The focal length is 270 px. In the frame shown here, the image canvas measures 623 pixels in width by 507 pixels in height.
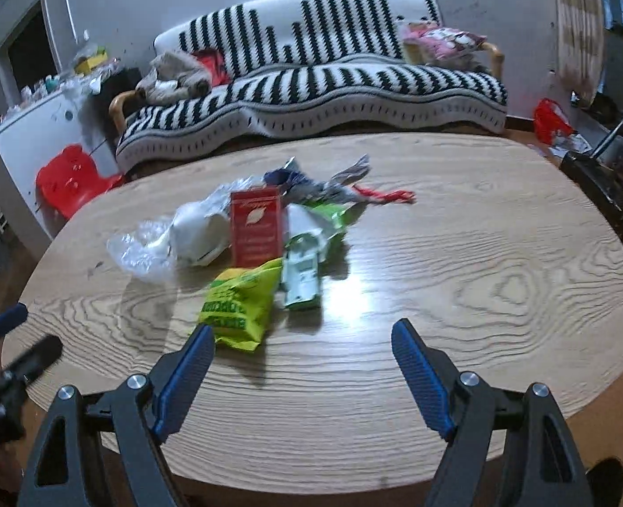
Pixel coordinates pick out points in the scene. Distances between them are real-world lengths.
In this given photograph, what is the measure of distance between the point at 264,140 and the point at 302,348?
2.798 feet

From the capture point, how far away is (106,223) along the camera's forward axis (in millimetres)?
432

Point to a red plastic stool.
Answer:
[71, 177]

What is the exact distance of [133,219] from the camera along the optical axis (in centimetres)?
41.5

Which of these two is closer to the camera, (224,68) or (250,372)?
(250,372)

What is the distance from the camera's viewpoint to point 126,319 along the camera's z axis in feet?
0.868

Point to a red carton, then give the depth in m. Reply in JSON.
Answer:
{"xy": [255, 225], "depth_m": 0.274}

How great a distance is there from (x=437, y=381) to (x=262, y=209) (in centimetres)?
23.8

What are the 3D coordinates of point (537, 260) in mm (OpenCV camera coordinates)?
(269, 8, 239)

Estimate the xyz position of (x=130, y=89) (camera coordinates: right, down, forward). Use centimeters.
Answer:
(-104.8, -96.3, 110.4)

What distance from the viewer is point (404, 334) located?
102 millimetres

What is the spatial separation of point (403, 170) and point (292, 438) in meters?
0.381

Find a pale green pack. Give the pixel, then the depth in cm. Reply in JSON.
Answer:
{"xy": [301, 274], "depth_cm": 25.1}

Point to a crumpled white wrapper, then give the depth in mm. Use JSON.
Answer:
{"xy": [198, 235], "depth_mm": 272}

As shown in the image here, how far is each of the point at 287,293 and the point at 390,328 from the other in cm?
9.7

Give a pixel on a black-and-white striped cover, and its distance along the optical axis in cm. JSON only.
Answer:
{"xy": [312, 79], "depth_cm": 83.7}

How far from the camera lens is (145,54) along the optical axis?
43.82 inches

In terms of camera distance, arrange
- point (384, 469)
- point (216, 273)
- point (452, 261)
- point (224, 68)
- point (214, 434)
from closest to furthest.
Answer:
1. point (384, 469)
2. point (214, 434)
3. point (452, 261)
4. point (216, 273)
5. point (224, 68)

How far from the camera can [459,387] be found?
0.068 metres

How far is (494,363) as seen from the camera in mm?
180

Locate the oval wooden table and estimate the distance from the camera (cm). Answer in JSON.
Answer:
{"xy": [502, 274], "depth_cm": 23.8}

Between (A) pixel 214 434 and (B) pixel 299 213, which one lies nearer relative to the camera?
(A) pixel 214 434

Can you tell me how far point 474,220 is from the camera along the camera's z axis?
29.8cm
